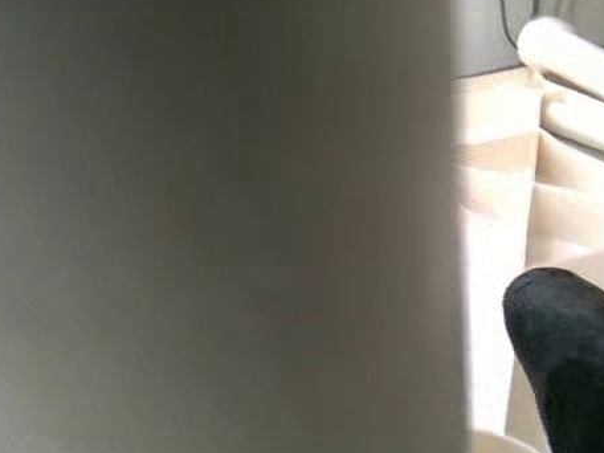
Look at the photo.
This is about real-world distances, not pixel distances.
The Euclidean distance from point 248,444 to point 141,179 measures 0.028 meters.
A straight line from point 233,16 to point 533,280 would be 0.074 meters long.
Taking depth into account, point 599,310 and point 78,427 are 0.065 meters apart.
